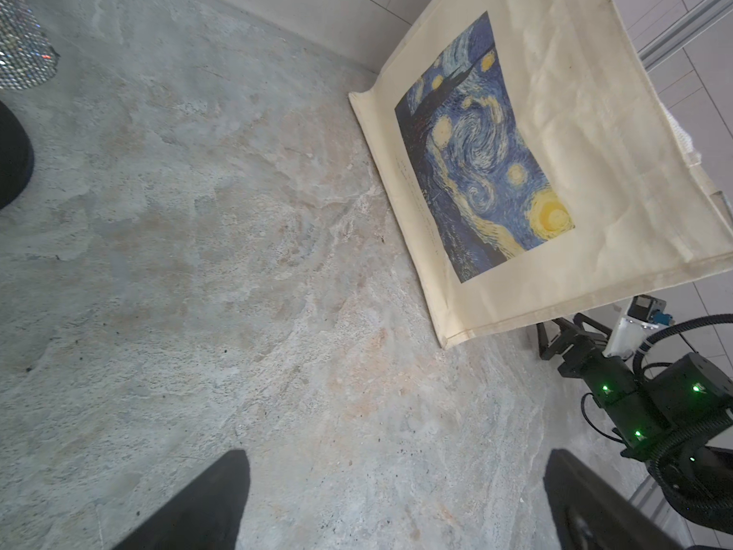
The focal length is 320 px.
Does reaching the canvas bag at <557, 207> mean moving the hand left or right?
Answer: right
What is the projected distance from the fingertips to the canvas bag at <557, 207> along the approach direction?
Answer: 200 mm
